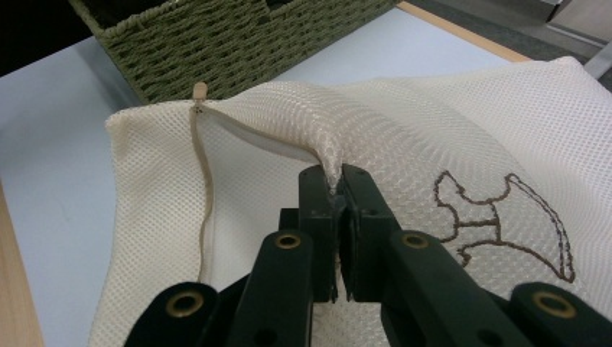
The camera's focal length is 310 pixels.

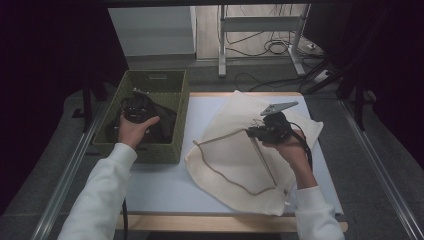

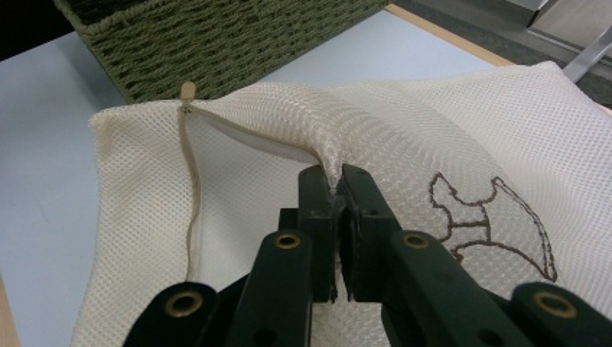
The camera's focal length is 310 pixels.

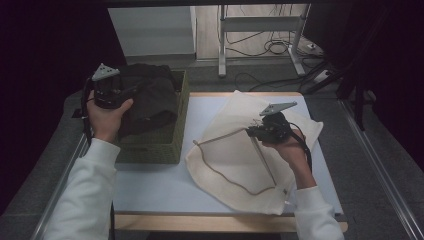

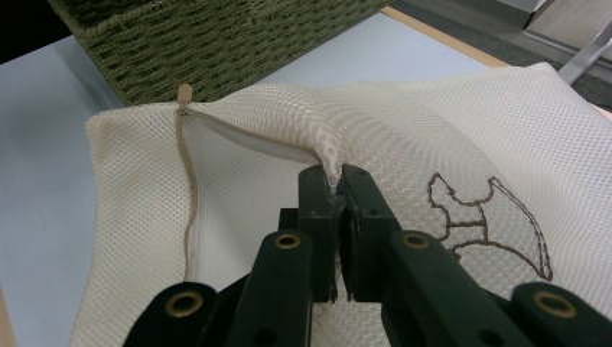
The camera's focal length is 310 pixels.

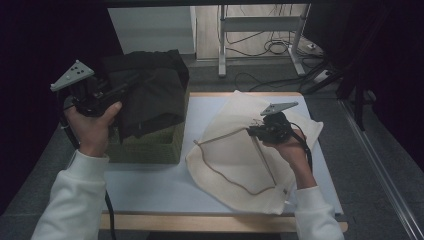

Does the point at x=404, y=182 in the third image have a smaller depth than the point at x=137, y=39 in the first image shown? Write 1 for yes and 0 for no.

1

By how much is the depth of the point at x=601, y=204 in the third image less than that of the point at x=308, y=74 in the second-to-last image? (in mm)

111 mm

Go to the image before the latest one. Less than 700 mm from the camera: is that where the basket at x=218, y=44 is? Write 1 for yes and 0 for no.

1

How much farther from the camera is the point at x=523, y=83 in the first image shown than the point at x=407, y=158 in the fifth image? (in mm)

133 mm

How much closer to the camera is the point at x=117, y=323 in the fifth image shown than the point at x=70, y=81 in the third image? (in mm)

165 mm

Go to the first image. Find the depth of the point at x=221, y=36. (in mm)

293 mm

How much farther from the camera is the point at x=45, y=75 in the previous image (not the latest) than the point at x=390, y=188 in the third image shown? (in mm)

233 mm

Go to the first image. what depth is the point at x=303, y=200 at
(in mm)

91 mm

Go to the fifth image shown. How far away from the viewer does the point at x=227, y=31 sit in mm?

300 mm

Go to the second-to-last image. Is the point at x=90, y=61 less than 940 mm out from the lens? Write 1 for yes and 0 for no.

1

